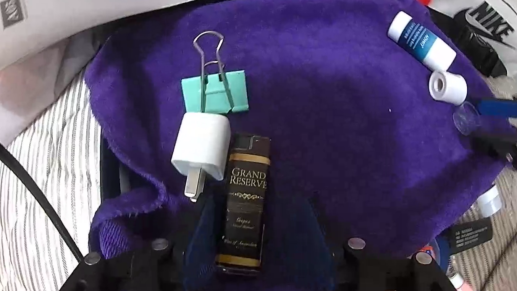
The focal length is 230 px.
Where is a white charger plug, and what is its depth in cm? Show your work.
Location: (203, 151)
Opposite edges: (174, 149), (226, 160)
Span in pixels = √((226 − 174)² + (160 − 149)²) = 53 px
Physical span ≈ 2.7 cm
Depth = focal length × physical span ÷ span in pixels = 230 × 2.7 ÷ 53 = 11.7 cm
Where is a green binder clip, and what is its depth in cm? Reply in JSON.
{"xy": [215, 94], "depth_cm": 14.6}
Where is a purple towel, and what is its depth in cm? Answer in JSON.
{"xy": [338, 110], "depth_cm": 15.9}
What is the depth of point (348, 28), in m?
0.20
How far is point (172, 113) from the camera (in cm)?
15.1
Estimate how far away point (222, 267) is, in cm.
10.1
